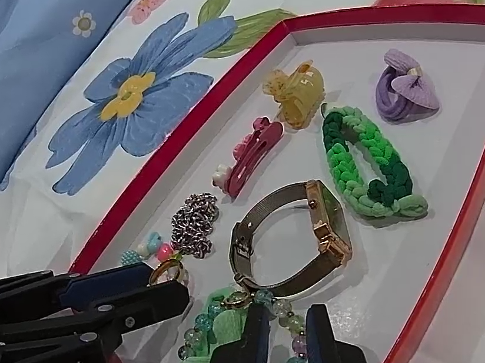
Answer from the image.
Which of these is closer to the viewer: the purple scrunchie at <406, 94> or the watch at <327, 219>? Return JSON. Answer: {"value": "watch"}
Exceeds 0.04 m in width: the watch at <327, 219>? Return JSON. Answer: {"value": true}
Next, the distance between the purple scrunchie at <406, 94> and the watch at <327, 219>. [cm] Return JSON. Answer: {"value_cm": 8.8}
